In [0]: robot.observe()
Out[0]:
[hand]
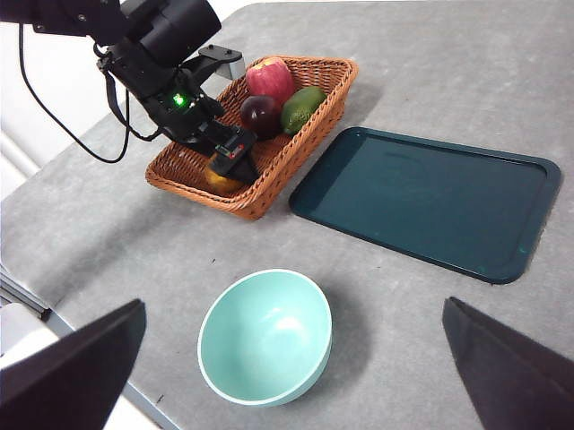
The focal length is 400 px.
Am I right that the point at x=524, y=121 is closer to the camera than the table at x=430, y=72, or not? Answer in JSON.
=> {"answer": true}
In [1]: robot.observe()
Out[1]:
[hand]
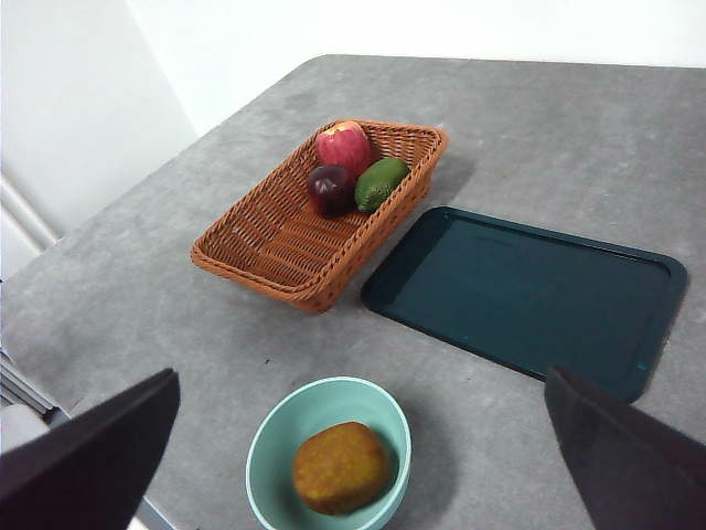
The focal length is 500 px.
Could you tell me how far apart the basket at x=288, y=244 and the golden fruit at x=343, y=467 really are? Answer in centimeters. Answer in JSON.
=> {"answer_cm": 31.1}
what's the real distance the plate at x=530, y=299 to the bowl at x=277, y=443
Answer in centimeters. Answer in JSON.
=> {"answer_cm": 25.4}
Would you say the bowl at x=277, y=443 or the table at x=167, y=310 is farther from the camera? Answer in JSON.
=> {"answer": "table"}
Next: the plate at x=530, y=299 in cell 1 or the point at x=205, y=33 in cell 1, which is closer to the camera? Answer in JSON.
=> {"answer": "plate at x=530, y=299 in cell 1"}
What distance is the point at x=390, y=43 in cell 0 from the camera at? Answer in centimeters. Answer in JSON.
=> {"answer_cm": 68.5}
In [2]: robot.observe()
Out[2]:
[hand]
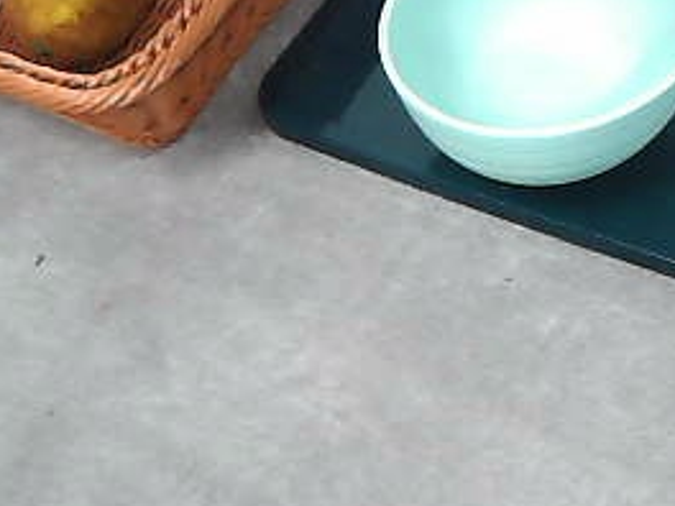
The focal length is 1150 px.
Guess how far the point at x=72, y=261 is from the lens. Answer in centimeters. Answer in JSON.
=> {"answer_cm": 48.0}
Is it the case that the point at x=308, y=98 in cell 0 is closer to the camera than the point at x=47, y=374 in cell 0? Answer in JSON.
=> {"answer": false}
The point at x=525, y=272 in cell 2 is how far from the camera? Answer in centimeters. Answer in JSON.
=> {"answer_cm": 42.8}
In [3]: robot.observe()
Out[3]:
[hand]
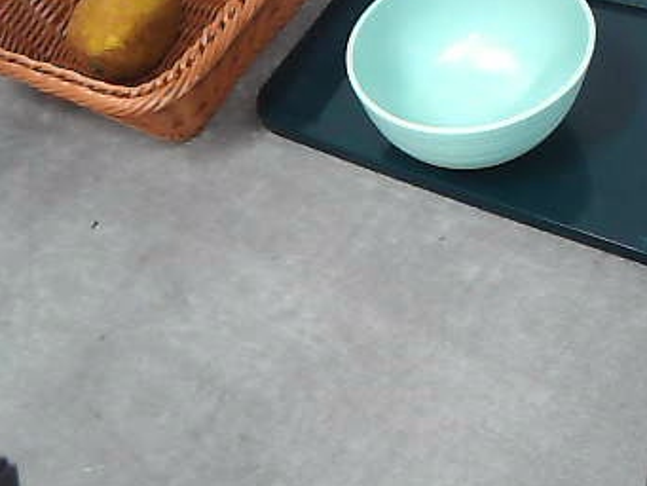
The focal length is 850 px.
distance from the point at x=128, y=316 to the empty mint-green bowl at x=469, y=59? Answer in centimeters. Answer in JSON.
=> {"answer_cm": 23.1}
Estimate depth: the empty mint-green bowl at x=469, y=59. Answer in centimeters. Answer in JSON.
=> {"answer_cm": 47.5}
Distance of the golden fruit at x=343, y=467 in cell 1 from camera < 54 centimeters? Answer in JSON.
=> {"answer": true}
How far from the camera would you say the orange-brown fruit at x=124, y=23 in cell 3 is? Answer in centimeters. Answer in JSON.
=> {"answer_cm": 49.8}
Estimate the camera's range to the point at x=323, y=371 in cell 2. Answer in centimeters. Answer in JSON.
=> {"answer_cm": 42.0}
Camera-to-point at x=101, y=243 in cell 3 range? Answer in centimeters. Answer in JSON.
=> {"answer_cm": 47.3}
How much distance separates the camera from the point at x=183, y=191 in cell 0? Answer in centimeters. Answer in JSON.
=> {"answer_cm": 48.5}
